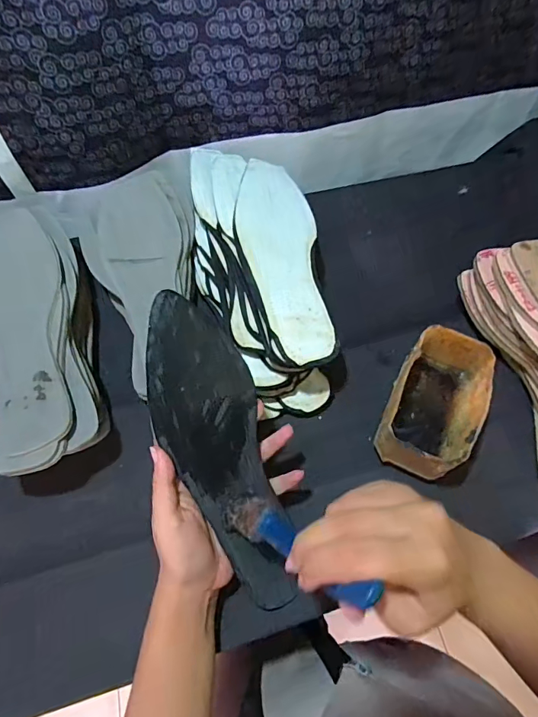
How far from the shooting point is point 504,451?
68.3cm

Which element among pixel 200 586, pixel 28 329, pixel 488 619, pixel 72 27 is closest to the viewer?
pixel 488 619

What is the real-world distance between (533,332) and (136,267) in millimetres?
395

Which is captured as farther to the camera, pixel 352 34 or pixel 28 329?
pixel 352 34

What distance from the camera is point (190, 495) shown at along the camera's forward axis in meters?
0.33

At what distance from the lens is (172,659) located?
0.969 ft

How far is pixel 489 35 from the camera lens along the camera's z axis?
67.0 centimetres

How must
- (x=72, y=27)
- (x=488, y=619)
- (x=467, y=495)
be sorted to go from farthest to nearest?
(x=467, y=495) → (x=72, y=27) → (x=488, y=619)

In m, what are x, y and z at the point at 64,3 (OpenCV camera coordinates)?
(-0.221, -0.383, 0.465)

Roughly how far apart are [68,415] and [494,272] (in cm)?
42.3

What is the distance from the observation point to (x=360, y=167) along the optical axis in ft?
2.66

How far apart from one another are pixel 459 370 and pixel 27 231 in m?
0.46

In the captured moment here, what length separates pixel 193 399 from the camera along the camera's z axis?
318 millimetres

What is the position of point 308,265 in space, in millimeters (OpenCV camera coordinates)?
(40, -95, 440)

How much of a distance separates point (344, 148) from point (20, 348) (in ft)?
2.10

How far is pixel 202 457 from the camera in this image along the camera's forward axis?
32.8cm

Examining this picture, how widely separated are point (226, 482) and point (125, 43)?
1.781ft

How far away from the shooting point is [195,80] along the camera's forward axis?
1.993 feet

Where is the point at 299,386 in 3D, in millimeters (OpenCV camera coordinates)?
(30, 28, 436)

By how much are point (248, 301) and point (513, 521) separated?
0.58 meters

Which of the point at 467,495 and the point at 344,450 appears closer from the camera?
the point at 344,450

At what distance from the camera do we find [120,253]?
46.2 cm

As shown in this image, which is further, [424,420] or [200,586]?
[424,420]
